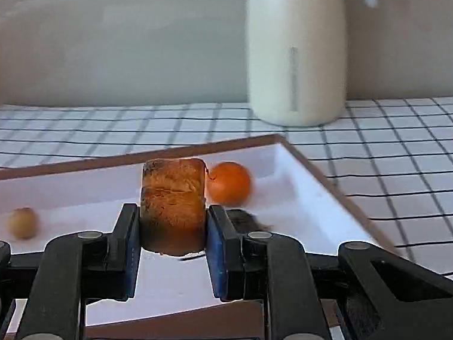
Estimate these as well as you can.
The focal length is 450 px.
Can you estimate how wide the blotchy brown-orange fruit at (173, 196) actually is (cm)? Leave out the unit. 2.1
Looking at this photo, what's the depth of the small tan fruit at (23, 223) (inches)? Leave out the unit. 14.2
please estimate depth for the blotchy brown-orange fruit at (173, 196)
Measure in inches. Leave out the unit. 5.7
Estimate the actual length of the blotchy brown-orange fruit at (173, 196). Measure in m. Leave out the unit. 0.033
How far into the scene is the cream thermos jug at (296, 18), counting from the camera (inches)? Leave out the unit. 20.3
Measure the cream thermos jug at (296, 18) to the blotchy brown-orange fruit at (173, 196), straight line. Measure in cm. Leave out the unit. 42.2
